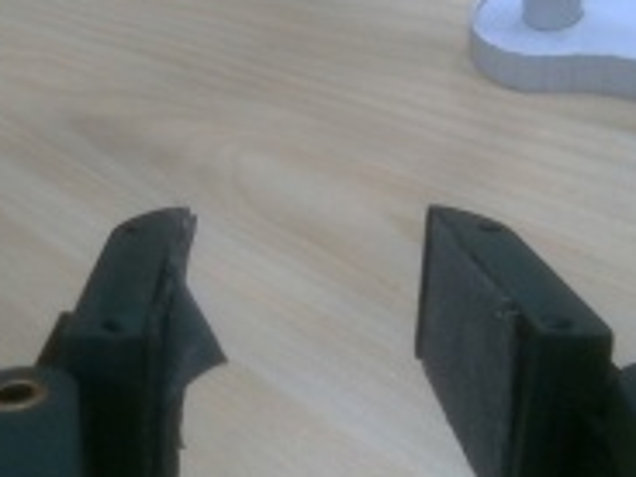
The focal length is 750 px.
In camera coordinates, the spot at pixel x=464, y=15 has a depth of 312 millimeters.
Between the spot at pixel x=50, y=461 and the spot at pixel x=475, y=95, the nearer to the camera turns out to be the spot at pixel x=50, y=461.
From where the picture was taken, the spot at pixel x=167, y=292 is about 82 millimeters away.
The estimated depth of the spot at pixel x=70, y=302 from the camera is 245 millimeters.
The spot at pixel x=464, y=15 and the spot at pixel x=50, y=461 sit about 288 millimeters from each other.
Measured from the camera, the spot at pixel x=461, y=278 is 92 millimeters away.
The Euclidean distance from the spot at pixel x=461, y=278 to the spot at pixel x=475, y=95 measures 198 millimeters.
